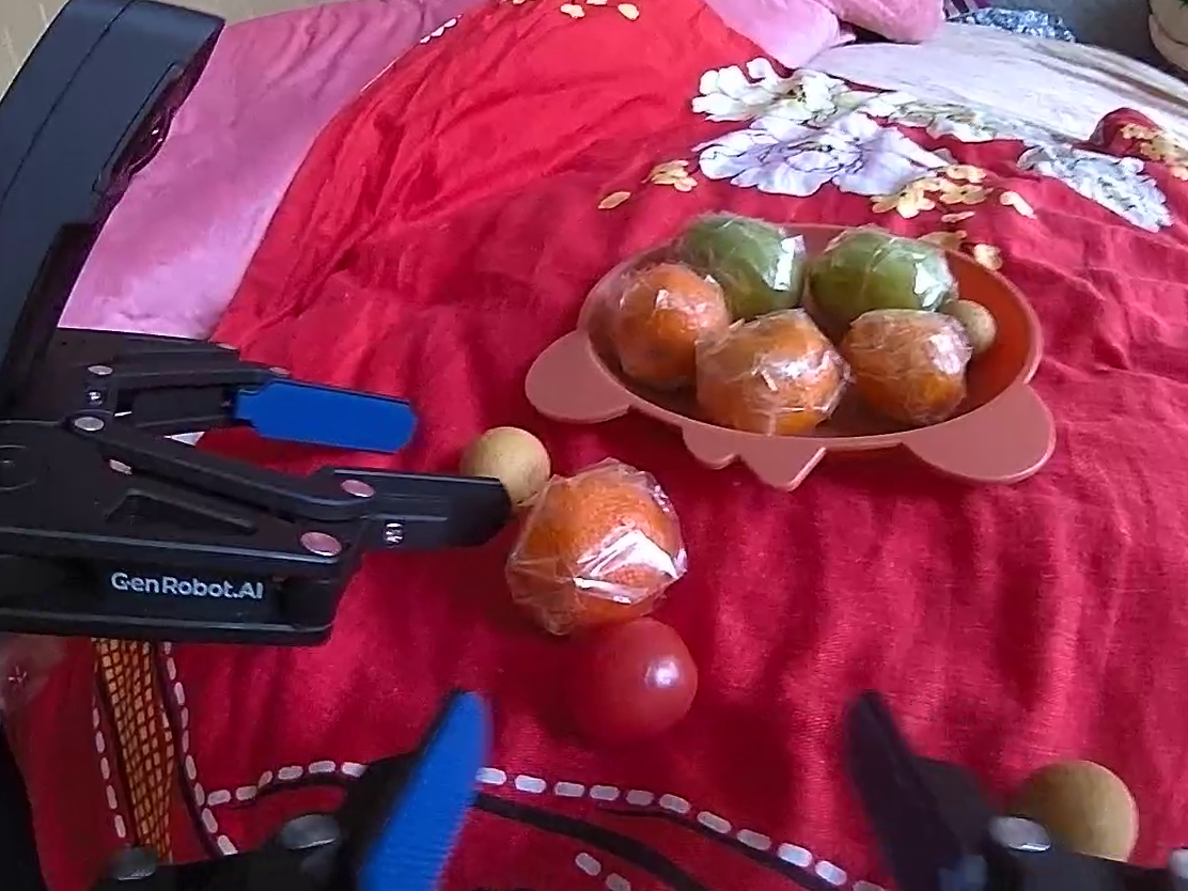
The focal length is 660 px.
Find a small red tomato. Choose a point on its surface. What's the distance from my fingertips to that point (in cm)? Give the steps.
Where the fingertips would meet: at (668, 717), depth: about 12.9 cm
Small red tomato: at (631, 680), depth: about 13.3 cm
Ahead = object depth - fingertip depth = 13.3 - 12.9 = 0.4 cm
Right of the fingertips: about -0.8 cm
Down from the fingertips: about -0.7 cm
Distance = sqrt(ahead^2 + right^2 + down^2) = sqrt(0.4^2 + (-0.8)^2 + (-0.7)^2) = 1.1 cm
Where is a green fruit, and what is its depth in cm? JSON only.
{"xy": [751, 260], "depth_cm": 20.6}
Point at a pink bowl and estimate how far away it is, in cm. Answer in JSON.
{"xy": [1000, 438], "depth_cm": 15.4}
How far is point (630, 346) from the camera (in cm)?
20.1
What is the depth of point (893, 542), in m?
0.15
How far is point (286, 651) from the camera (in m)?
0.15
